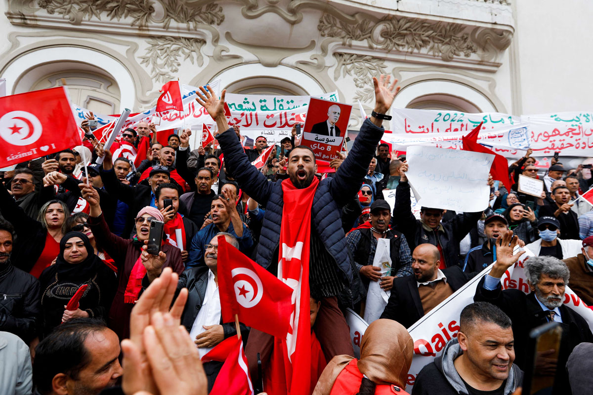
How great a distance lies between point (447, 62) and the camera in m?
12.4

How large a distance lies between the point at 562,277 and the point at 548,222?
4.10 ft

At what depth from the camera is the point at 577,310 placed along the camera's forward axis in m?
3.25

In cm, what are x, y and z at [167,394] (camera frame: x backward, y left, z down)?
(-84, 24, 36)

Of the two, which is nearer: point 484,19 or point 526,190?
point 526,190

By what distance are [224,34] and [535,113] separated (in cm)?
849

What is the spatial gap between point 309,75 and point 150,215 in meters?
8.54

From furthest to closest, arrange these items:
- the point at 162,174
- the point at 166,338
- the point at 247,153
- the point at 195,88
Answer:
the point at 195,88
the point at 247,153
the point at 162,174
the point at 166,338

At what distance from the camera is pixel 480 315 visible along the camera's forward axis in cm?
262

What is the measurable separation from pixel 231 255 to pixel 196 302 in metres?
0.71

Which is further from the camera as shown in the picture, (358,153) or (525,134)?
(525,134)

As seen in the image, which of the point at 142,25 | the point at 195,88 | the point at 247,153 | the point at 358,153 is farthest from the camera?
the point at 142,25

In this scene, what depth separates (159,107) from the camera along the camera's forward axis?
26.3 ft

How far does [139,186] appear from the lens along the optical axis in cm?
515

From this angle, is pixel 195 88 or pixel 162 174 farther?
pixel 195 88

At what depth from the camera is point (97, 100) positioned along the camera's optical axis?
441 inches

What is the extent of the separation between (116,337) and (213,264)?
57.7 inches

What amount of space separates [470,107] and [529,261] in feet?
33.4

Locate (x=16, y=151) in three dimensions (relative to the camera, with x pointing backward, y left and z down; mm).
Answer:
(-3916, 2382, -393)

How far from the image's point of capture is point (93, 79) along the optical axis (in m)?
11.2

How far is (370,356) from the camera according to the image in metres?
2.14

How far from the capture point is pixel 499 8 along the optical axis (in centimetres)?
1220

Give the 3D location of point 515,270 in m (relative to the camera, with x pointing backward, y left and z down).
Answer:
(-3.53, -1.68, 0.56)
